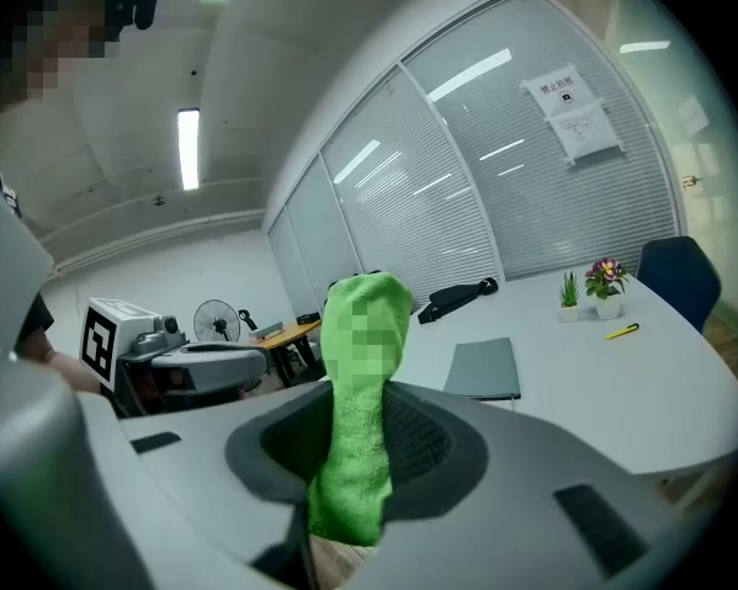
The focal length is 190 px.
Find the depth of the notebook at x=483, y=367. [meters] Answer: 0.367
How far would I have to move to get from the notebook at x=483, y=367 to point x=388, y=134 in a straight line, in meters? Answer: 1.471
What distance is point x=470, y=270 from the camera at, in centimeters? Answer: 105.8
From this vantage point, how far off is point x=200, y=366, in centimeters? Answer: 10.4
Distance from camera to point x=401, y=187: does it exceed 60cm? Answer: yes
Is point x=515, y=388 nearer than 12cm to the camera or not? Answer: no
